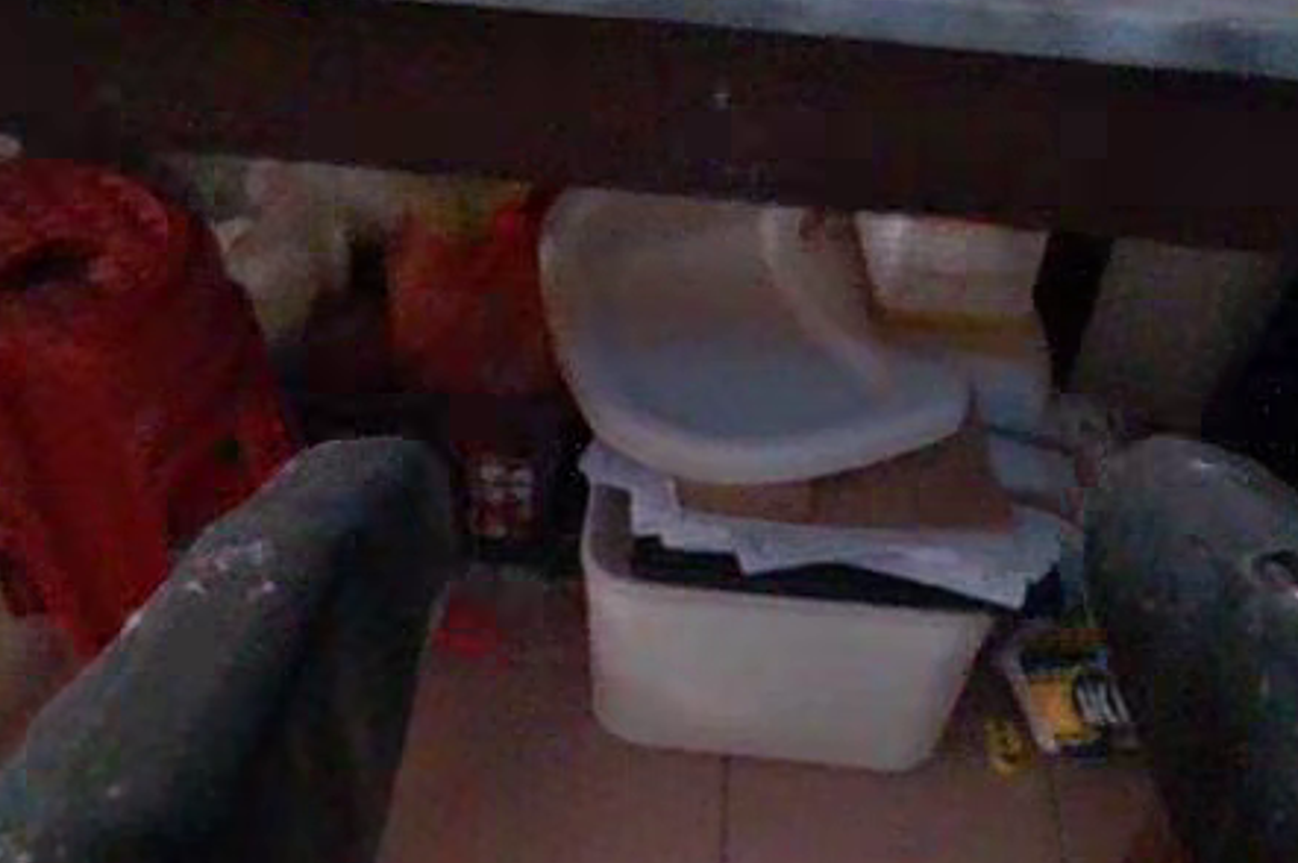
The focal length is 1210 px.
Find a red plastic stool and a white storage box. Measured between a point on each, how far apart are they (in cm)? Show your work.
Red plastic stool: at (10, 374), depth: about 59.4 cm
White storage box: at (715, 673), depth: about 91.1 cm
Difference in the image plane: about 41.3 cm
Depth difference = 91.1 - 59.4 = 31.7 cm
Straight-line distance = sqrt(difference in the image plane^2 + depth difference^2) = sqrt(41.3^2 + 31.7^2) = 52.1 cm
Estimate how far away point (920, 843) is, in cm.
94.2
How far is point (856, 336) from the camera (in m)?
0.958
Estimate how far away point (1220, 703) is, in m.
0.074
